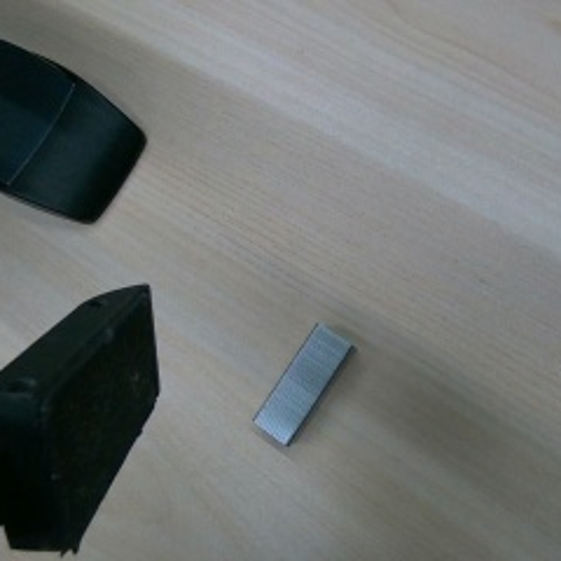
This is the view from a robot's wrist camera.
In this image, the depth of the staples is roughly six inches.
